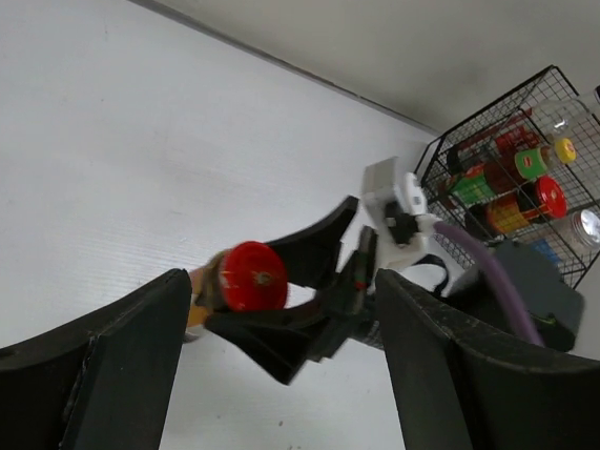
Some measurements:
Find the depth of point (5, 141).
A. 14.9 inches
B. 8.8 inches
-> A. 14.9 inches
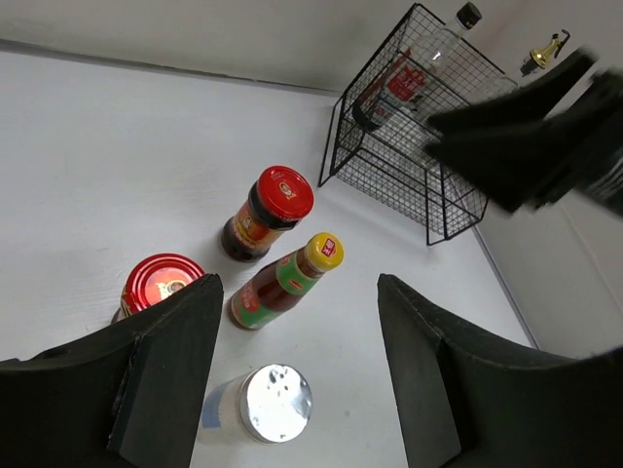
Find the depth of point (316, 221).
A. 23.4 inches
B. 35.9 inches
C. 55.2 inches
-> A. 23.4 inches
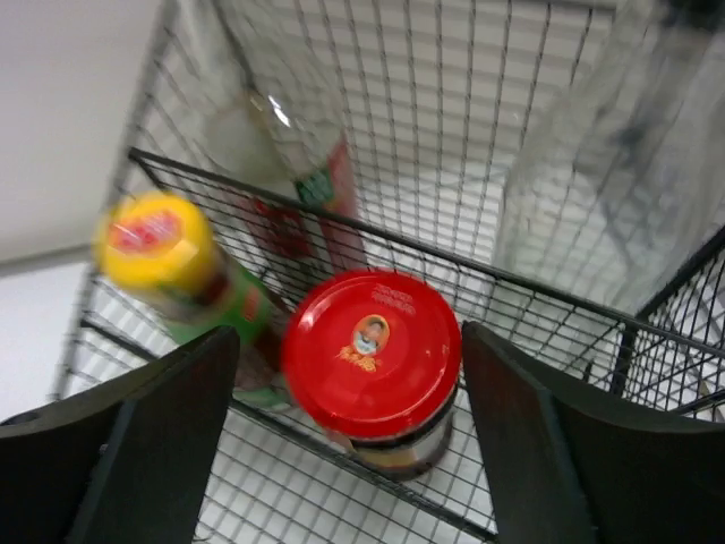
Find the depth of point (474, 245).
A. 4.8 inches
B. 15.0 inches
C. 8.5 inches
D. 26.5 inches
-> B. 15.0 inches
